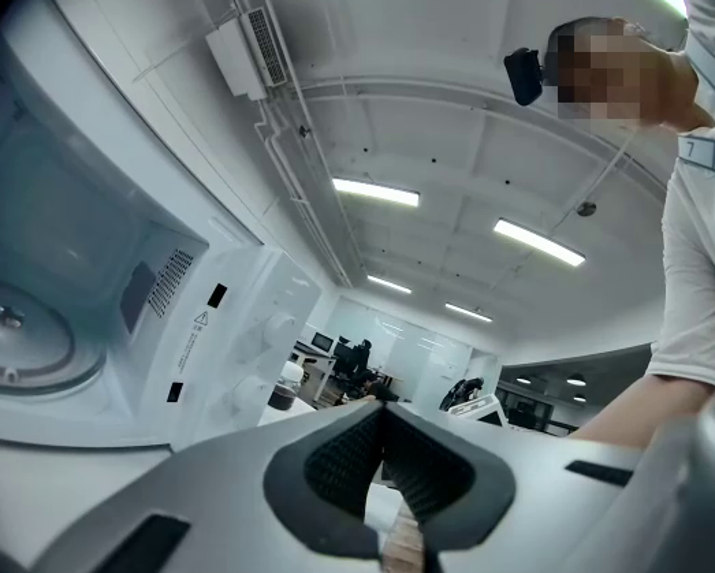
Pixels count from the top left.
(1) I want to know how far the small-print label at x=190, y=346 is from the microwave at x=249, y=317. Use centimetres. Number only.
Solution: 6.4
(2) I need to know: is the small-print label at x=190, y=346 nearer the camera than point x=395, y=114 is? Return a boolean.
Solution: true
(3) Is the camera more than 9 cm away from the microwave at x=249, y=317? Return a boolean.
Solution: true
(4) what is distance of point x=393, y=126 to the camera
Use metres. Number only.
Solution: 2.353
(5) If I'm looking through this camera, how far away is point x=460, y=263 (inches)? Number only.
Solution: 169.6
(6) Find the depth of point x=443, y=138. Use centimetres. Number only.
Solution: 218.3
